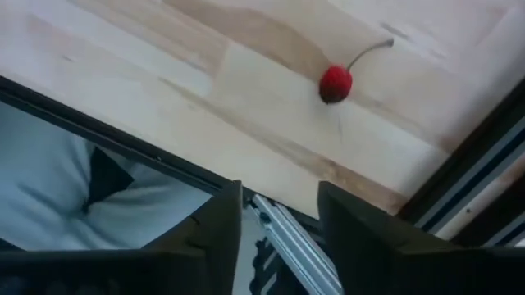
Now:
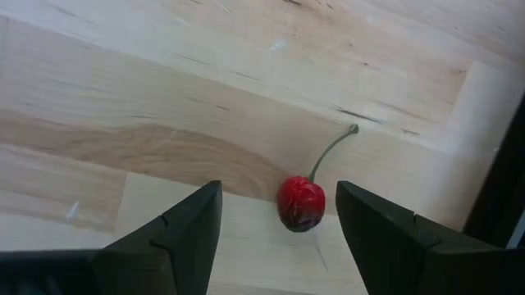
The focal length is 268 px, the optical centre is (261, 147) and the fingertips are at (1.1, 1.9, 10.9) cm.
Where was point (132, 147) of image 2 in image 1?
[236, 23]
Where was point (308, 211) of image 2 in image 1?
[338, 89]
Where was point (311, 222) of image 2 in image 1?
[338, 96]
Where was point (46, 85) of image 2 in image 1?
out of view
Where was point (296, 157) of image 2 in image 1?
[341, 52]
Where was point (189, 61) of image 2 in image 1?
out of view
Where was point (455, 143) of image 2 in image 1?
[474, 73]
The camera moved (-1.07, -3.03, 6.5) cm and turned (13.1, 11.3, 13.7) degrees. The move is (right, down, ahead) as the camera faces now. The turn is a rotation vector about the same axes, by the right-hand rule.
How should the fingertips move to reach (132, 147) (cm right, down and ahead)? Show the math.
In image 1: (236, 23)
Lens distortion: small
Without the rotation = (236, 23) rotated by (-13.1, -11.3, -13.7) degrees = (164, 102)
Disparity in y = 102 − 147 = -45 px
Pixels from centre = 102 − 147 = -45 px
Depth = (focal length × move down − pixels from centre × move ahead) ÷ disparity = (268 × (-3.03) − (-45) × 6.5) ÷ (-45) = (-812.04 − (-292.5)) ÷ (-45) = -519.54 ÷ (-45) = 11.5 cm
Right of the camera = (x − centre x) × depth ÷ focal length = (132 − 261) × 11.5 ÷ 268 = -5.5 cm
Down from the camera = (y − centre y) × depth ÷ focal length = (147 − 147) × 11.5 ÷ 268 = 0.0 cm
Offset = (right, down, depth) − fingertips = (-5.5, 0.0, 11.5) − (1.1, 1.9, 10.9) = (-6.6, -1.9, 0.6) cm
Would closing now pinch that exact spot? no
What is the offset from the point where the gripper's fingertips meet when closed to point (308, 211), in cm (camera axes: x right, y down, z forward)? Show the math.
In image 1: (338, 89)
Lens distortion: small
Without the rotation = (338, 89) rotated by (-13.1, -11.3, -13.7) degrees = (274, 142)
Disparity in y = 142 − 211 = -69 px
Pixels from centre = 142 − 147 = -5 px
Depth = (focal length × move down − pixels from centre × move ahead) ÷ disparity = (268 × (-3.03) − (-5) × 6.5) ÷ (-69) = (-812.04 − (-32.5)) ÷ (-69) = -779.54 ÷ (-69) = 11.3 cm
Right of the camera = (x − centre x) × depth ÷ focal length = (308 − 261) × 11.3 ÷ 268 = 2.0 cm
Down from the camera = (y − centre y) × depth ÷ focal length = (211 − 147) × 11.3 ÷ 268 = 2.7 cm
Offset = (right, down, depth) − fingertips = (2.0, 2.7, 11.3) − (1.1, 1.9, 10.9) = (0.9, 0.8, 0.4) cm
Would closing now pinch that exact spot? yes
